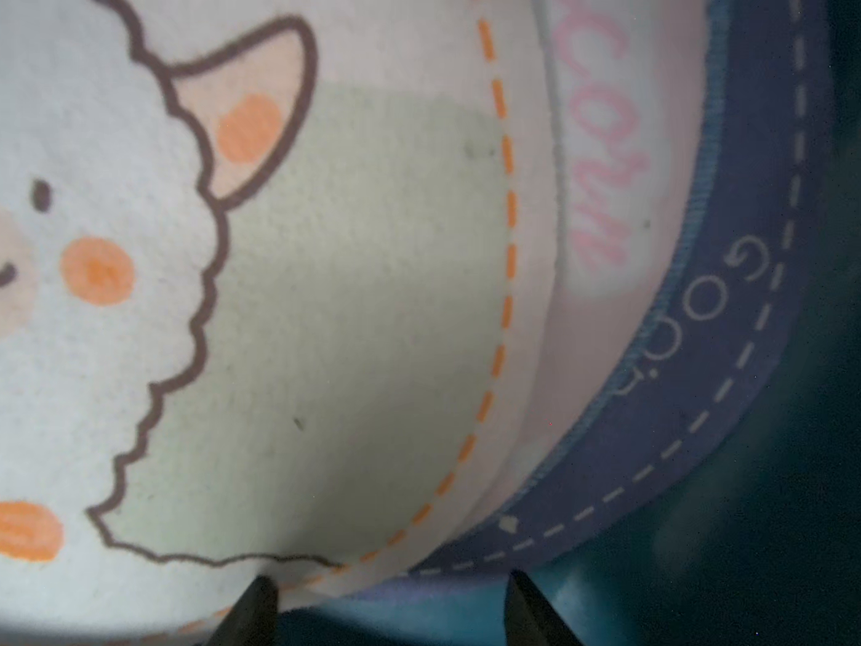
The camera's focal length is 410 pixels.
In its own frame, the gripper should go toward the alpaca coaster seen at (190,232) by 3.3 centimeters left and 7.6 centimeters up.
